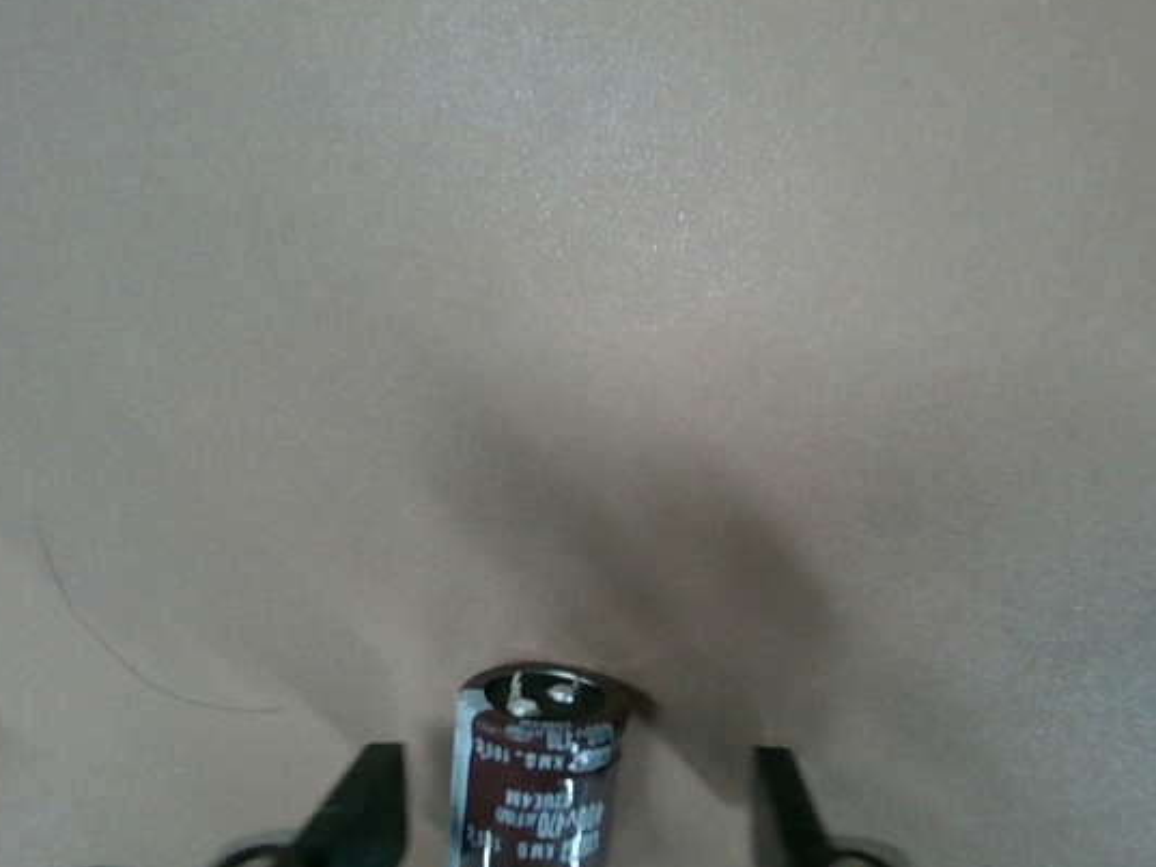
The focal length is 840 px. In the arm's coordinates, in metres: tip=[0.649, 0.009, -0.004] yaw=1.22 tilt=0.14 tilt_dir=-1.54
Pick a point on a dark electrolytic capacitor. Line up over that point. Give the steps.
Dark electrolytic capacitor: at (539, 728)
Spot straight below the gripper: (576, 810)
Offset right in the image: about -0.001 m
Offset up in the image: about 0.027 m
Image right, in the arm's axes = (cos(yaw), sin(yaw)) = (cos(1.22), sin(1.22)) = (0.344, 0.939)
Image up, in the arm's axes = (-sin(yaw), cos(yaw)) = (-0.939, 0.344)
Move = offset right * image right + offset up * image up = -0.001 * (0.344, 0.939) + 0.027 * (-0.939, 0.344) = (-0.026, 0.008) m
Target = tip + move = (0.649, 0.009) + (-0.026, 0.008) = (0.623, 0.017) m
Length of the move = sqrt((-0.026)^2 + 0.008^2) = 0.027 m
Lined up already (within 0.02 m)? 0.027 >= 0.02, so no
